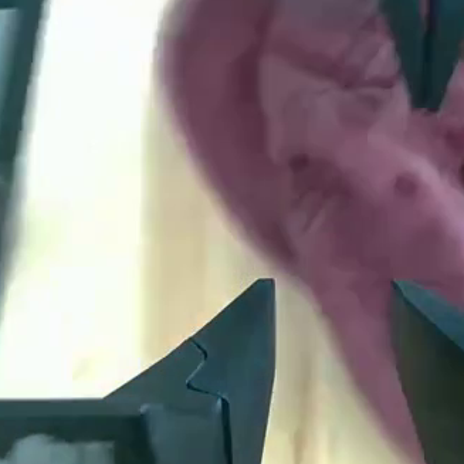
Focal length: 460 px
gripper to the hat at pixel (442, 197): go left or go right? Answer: Right
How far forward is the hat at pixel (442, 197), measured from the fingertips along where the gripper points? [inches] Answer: Around 1.7 inches
